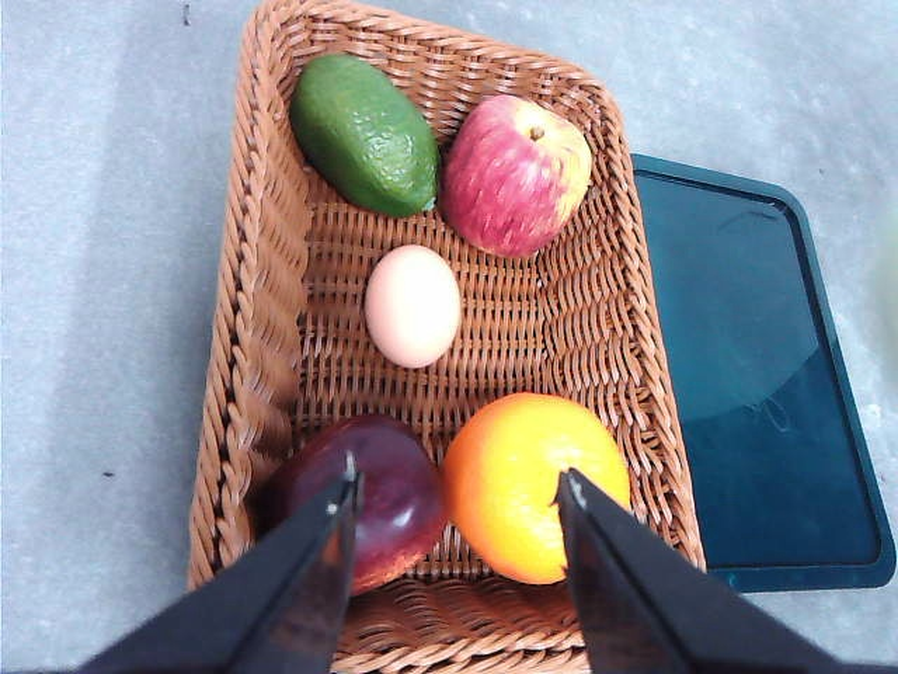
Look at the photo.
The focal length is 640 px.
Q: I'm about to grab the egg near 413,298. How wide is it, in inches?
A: 1.7 in
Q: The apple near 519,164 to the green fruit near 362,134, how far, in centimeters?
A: 7.3 cm
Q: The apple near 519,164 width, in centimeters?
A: 6.6 cm
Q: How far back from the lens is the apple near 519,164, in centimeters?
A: 29.0 cm
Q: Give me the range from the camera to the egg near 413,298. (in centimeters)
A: 28.0 cm
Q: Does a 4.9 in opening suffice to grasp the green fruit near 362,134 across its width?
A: yes
